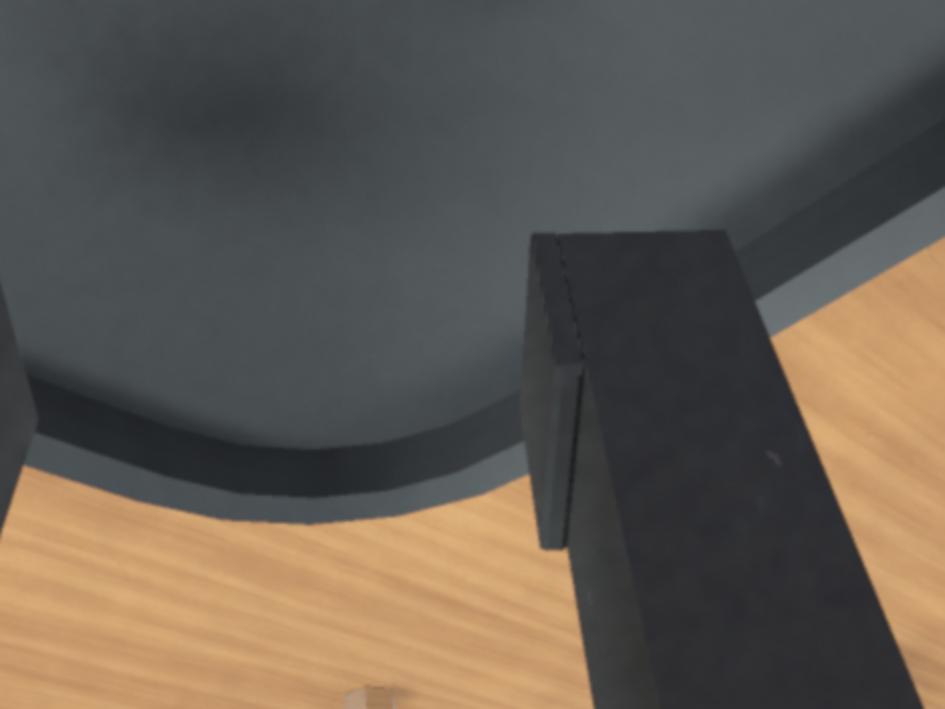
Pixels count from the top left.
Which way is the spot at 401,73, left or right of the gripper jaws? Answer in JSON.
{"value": "right"}
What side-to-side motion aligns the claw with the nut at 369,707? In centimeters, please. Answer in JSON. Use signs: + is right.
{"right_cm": 0.6}
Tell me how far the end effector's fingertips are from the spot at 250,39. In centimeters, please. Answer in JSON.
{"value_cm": 2.7}
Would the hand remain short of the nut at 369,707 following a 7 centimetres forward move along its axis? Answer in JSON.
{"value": false}
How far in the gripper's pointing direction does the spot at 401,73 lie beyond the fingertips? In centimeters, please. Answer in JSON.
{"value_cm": 2.5}
